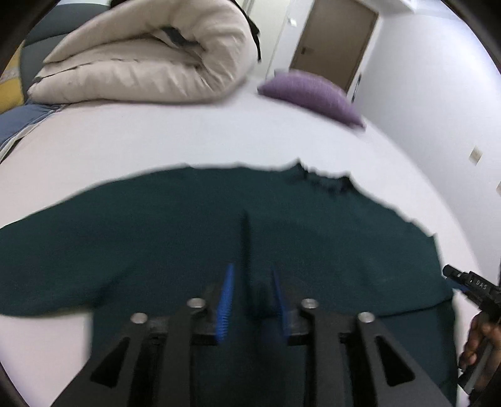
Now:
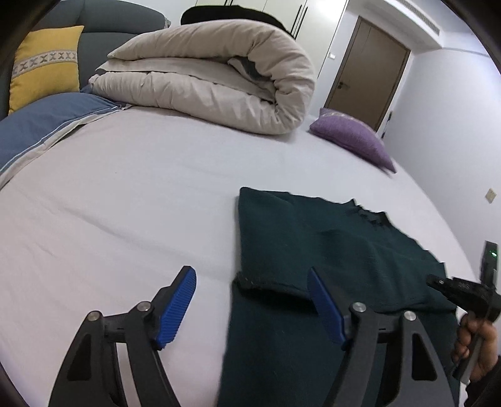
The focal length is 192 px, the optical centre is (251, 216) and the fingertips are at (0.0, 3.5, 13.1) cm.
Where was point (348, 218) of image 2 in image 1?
[291, 189]
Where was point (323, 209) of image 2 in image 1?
[250, 181]
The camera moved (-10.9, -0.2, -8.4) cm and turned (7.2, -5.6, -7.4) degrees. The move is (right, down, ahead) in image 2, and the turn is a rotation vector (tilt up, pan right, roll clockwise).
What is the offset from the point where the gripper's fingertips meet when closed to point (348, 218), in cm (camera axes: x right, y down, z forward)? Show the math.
Same point in image 1: (291, 189)
Lens distortion: too large to triangulate
Estimated depth ~ 32.6 cm
Right of the camera ~ 18.2 cm
Down from the camera ~ 0.4 cm
From the fingertips = (right, down, depth) - fingertips = (18.2, 0.4, 32.6) - (0.0, 3.5, 13.1) = (18.2, -3.1, 19.5) cm
Would closing now pinch that exact spot? no
